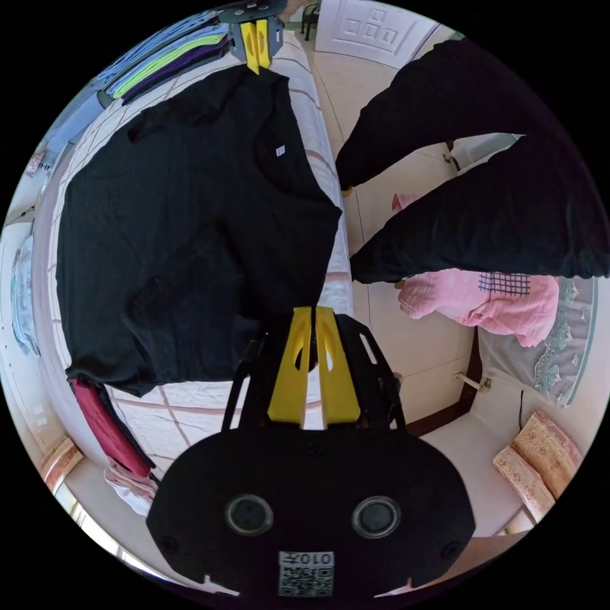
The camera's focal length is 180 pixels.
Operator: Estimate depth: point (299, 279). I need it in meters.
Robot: 0.218m, roughly.
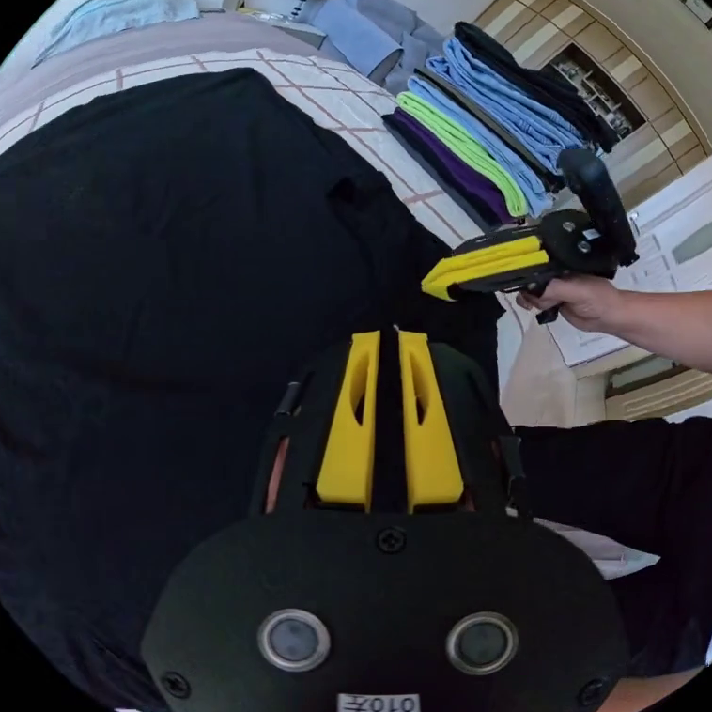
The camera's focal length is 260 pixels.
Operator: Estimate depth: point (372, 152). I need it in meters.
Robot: 0.414m, roughly.
